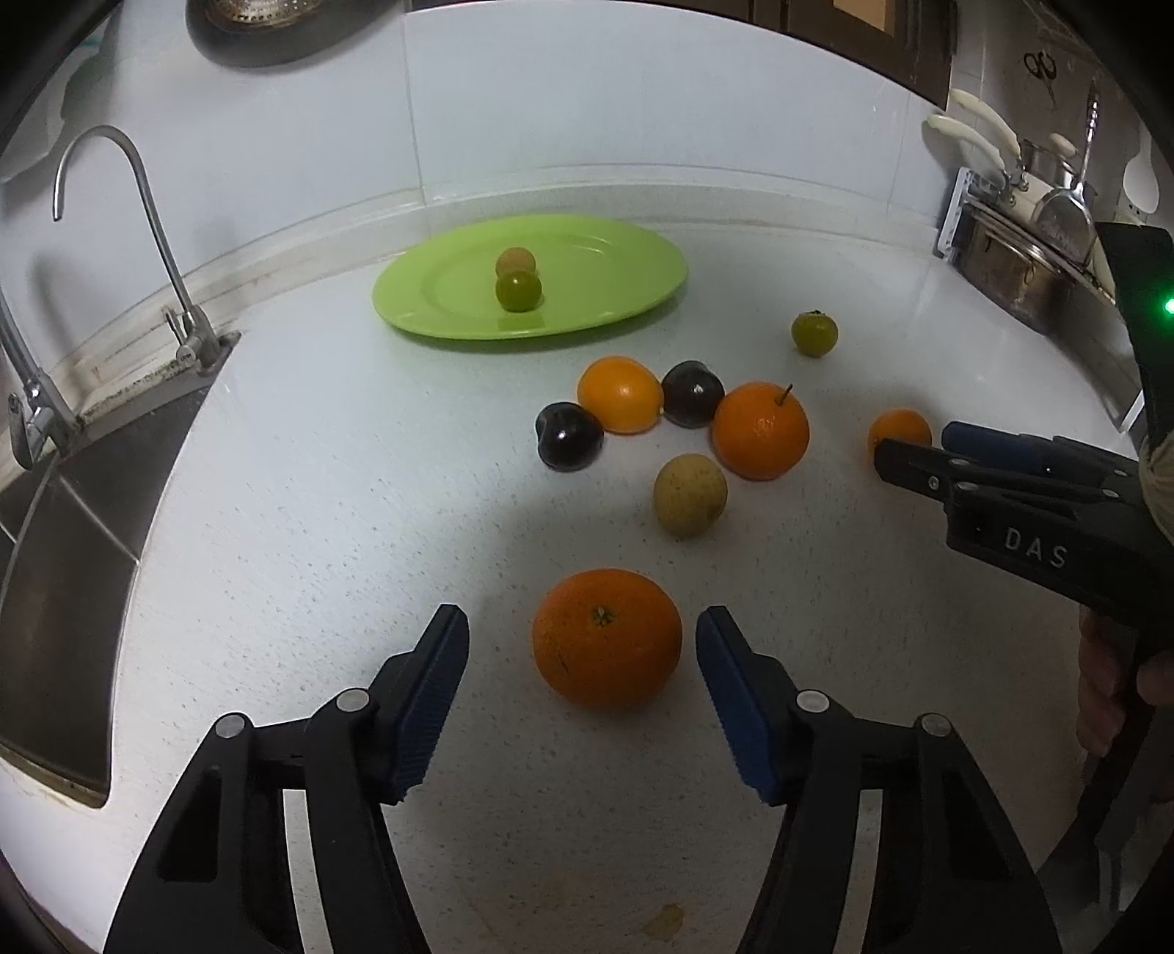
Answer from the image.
> Can I get the width of the tan round fruit?
1.2 in
> Which is closer to the camera if you compare the green plate and the tan round fruit?
The tan round fruit
